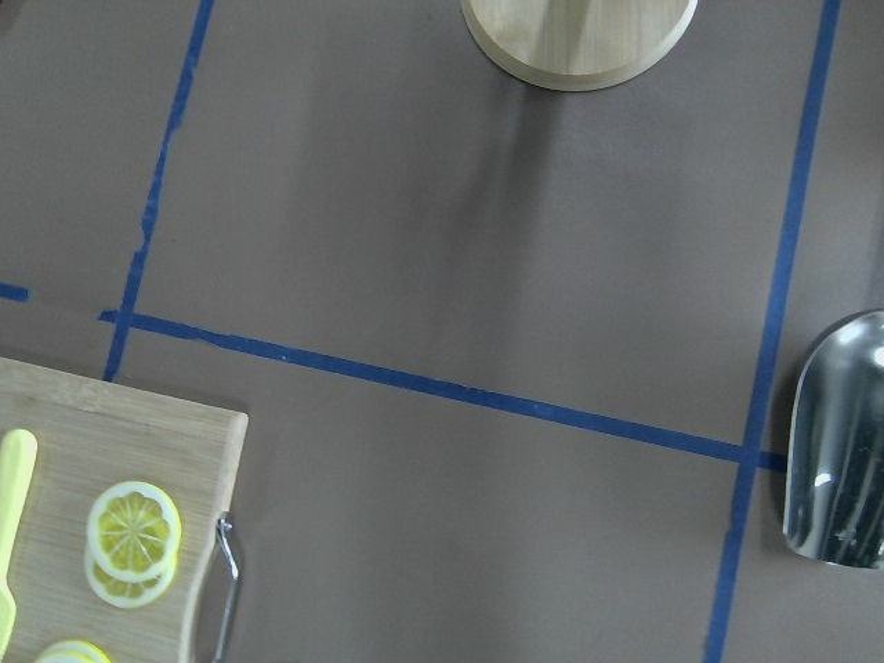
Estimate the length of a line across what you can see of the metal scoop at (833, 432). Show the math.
Actual size: about 13.0 cm
Opposite edges: (833, 330), (833, 562)
Size in pixels = 562 - 330 = 232 px
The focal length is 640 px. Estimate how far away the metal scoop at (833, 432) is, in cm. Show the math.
Depth = focal length * actual size / size in pixels = 640 * 13.0 / 232 = 35.9 cm
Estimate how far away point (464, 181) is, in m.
0.410
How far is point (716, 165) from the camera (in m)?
0.394
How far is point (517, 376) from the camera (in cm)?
39.5
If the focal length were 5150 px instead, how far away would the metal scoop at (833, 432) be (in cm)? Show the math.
Depth = focal length * actual size / size in pixels = 5150 * 13.0 / 232 = 288.6 cm
